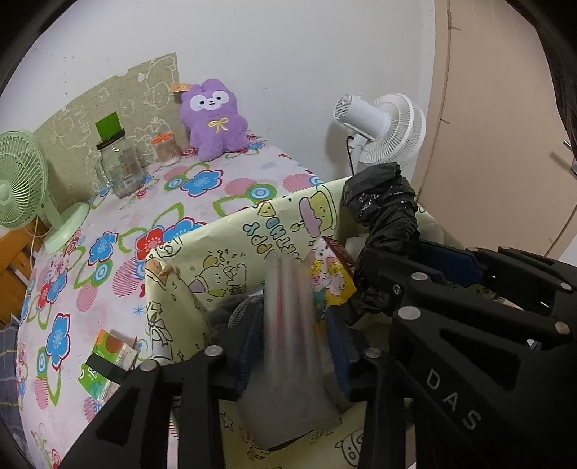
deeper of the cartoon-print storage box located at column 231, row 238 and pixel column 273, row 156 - pixel column 273, row 156
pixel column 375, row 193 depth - 14 cm
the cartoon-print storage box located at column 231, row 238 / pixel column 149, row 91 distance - 53 cm
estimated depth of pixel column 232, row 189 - 34 cm
